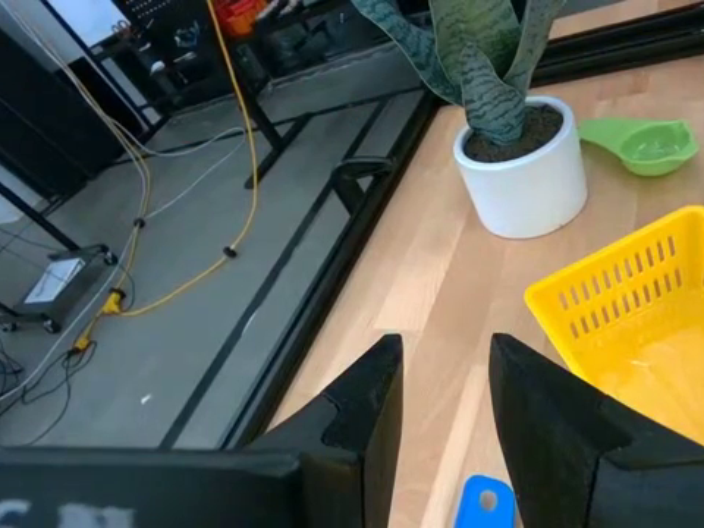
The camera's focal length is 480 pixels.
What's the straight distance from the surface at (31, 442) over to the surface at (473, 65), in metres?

approximately 2.53 metres

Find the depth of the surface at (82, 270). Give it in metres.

approximately 3.02 metres

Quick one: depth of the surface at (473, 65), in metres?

approximately 0.29 metres

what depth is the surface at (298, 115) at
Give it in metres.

approximately 3.47 metres

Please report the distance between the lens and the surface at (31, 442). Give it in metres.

approximately 2.16 metres

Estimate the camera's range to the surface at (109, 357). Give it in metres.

approximately 2.37 metres

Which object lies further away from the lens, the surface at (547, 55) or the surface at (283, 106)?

the surface at (283, 106)

